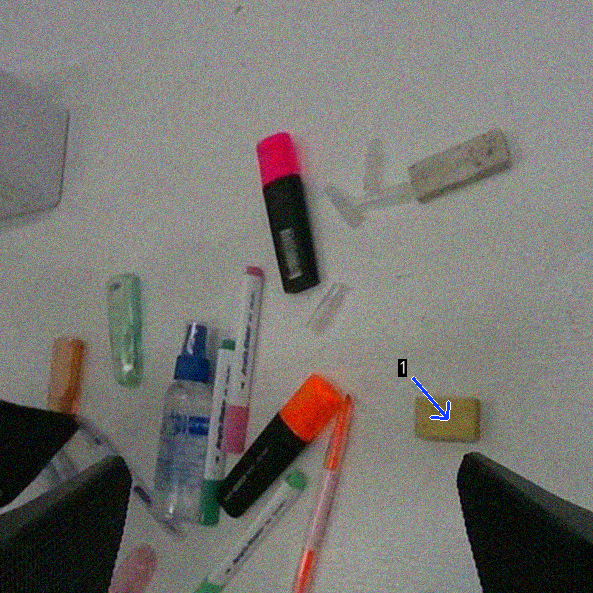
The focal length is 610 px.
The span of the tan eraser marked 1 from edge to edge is two centimetres.
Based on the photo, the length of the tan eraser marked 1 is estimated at three centimetres.
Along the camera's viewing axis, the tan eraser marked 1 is thirty-two centimetres out.
